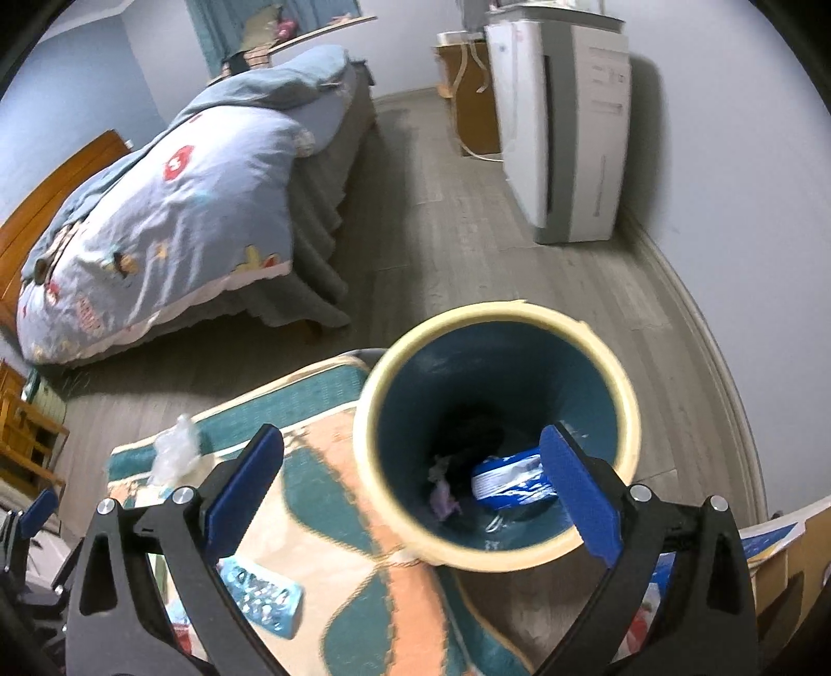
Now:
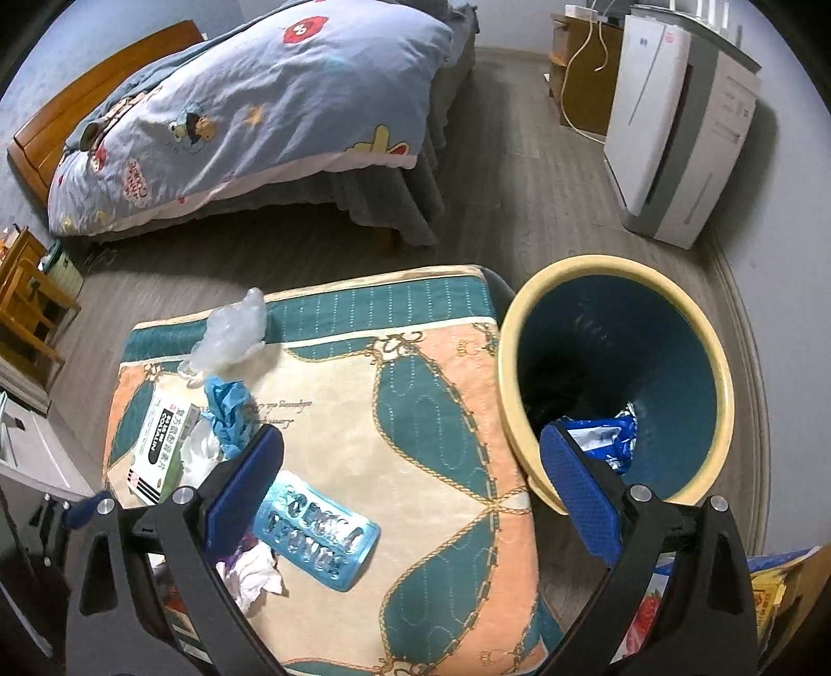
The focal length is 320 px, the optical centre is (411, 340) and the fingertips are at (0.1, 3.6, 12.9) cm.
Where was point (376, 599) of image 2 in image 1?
[314, 643]
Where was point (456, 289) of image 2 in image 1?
[329, 382]
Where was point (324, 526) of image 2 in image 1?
[262, 590]
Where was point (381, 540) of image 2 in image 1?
[305, 596]
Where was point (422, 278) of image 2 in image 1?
[303, 378]
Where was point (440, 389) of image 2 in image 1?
[325, 472]
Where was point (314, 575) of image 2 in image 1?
[265, 628]
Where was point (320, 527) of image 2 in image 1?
[259, 591]
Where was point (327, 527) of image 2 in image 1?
[264, 591]
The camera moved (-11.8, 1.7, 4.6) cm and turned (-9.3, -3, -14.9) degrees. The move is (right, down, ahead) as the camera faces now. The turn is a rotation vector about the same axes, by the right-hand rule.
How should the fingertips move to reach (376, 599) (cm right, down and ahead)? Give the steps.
Same point in image 1: (314, 643)
Lens distortion: too large to triangulate
Depth by eye ≈ 18.7 cm
Right of the camera ≈ -2.7 cm
Down from the camera ≈ 20.1 cm
From the fingertips = (right, down, depth) - fingertips = (-2.7, 20.1, 18.7) - (0.1, 3.6, 12.9) = (-2.8, 16.5, 5.8) cm
Would the fingertips close on that exact spot? no
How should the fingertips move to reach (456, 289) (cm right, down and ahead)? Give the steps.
Same point in image 1: (329, 382)
Lens distortion: small
Without the rotation = (329, 382) rotated by (9.3, 3, 14.9) degrees = (345, 310)
Shift in x = 345 - 456 = -111 px
Pixels from centre = 345 - 411 = -66 px
Depth = (focal length * move right - pixels from centre * move ahead) / shift = (320 * (-11.8) - (-66) * 4.6) / (-111) = (-3776 - (-303.6)) / (-111) = -3472.4 / (-111) = 31.3 cm
Right of the camera = (x - centre x) * depth / focal length = (456 - 411) * 31.3 / 320 = 4.4 cm
Down from the camera = (y - centre y) * depth / focal length = (289 - 340) * 31.3 / 320 = -5.0 cm
From the fingertips = (right, down, depth) - fingertips = (4.4, -5.0, 31.3) - (0.1, 3.6, 12.9) = (4.3, -8.6, 18.4) cm
Would the fingertips close on that exact spot? no
